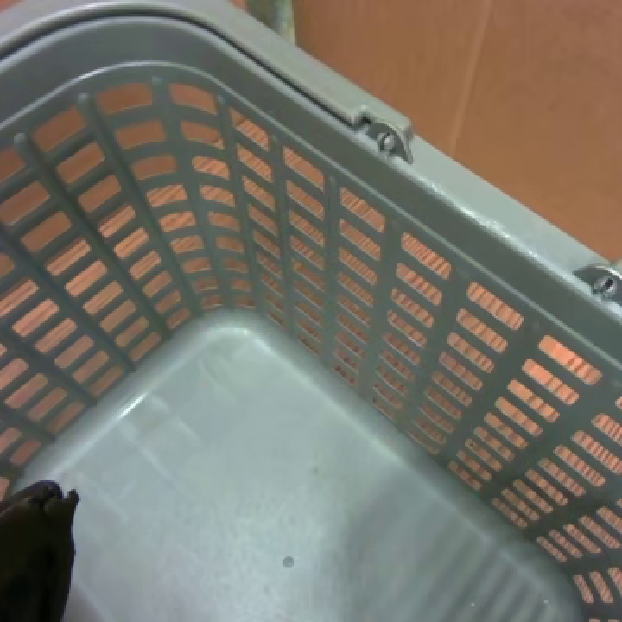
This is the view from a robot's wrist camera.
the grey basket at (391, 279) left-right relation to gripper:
right
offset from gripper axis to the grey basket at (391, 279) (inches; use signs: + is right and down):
(0.4, 1.2)
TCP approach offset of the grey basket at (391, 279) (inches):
7.3
